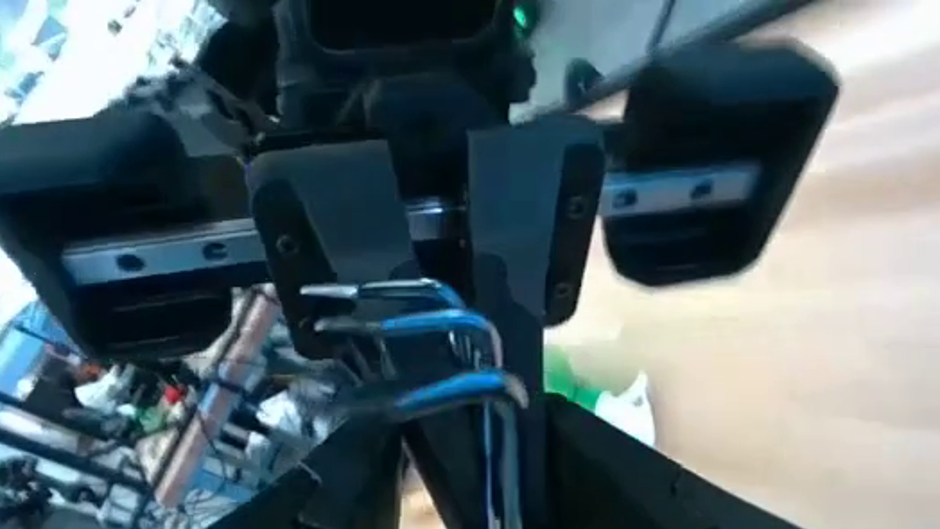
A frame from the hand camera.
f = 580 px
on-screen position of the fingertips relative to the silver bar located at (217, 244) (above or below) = below
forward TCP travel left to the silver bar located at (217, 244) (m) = 0.041
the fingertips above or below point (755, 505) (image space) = above
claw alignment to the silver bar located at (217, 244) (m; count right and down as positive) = (-0.059, -0.023)
